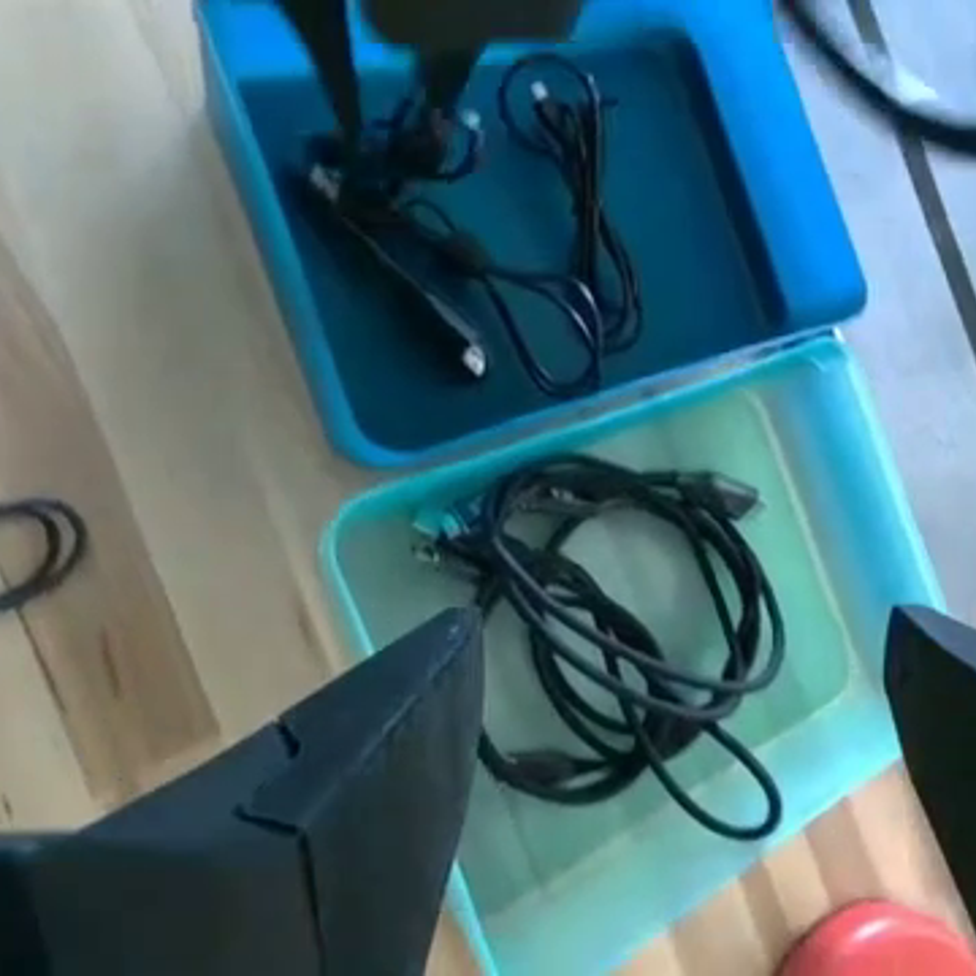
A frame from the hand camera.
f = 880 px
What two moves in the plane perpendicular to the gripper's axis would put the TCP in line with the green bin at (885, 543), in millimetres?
The in-plane displacement from the gripper axis to the green bin at (885, 543) amounts to 121 mm to the right and 121 mm down.
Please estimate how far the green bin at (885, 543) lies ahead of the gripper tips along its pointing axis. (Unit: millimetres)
Measured along the approach axis, the fingertips are short of the green bin at (885, 543) by 299 mm.
